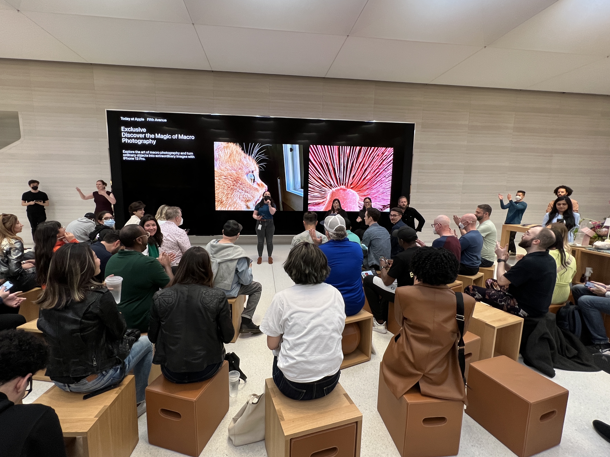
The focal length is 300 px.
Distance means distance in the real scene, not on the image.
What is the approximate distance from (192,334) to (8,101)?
7.00 m

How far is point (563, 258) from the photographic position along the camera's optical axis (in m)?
3.01

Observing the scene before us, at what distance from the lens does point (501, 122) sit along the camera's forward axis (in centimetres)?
741

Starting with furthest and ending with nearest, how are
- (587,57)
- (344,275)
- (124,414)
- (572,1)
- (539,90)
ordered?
(539,90), (587,57), (572,1), (344,275), (124,414)

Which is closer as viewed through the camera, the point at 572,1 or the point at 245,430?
the point at 245,430

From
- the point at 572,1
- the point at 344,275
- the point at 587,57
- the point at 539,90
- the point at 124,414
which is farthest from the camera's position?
the point at 539,90

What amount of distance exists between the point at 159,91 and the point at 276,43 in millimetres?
2741

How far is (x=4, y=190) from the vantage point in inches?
224

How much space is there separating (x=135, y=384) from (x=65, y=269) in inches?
36.2

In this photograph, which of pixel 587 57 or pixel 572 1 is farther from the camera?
pixel 587 57

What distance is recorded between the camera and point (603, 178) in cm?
803

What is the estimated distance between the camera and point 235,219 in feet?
20.9

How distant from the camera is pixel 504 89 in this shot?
24.0ft

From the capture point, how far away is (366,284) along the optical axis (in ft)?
11.5

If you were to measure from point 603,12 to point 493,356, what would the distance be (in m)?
4.70

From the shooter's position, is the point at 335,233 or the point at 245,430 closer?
the point at 245,430

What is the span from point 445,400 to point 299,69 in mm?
5984

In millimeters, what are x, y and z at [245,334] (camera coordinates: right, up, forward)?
(-643, -1127, 3172)

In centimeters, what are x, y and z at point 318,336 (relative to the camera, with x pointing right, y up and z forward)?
(7, -57, 159)

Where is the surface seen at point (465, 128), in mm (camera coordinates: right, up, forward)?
(3739, 2345, 7264)

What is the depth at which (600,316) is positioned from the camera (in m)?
3.06

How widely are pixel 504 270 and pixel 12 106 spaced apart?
8443mm

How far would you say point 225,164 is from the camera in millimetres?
6188
